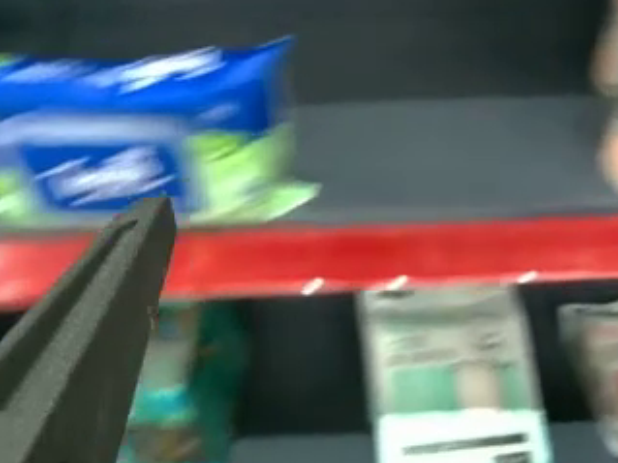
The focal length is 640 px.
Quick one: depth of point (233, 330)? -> 72.4 centimetres
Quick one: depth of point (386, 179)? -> 41.8 centimetres
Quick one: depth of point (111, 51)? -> 58.9 centimetres
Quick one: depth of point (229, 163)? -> 35.3 centimetres
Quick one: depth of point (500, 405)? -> 65.3 centimetres
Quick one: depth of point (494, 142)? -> 44.1 centimetres
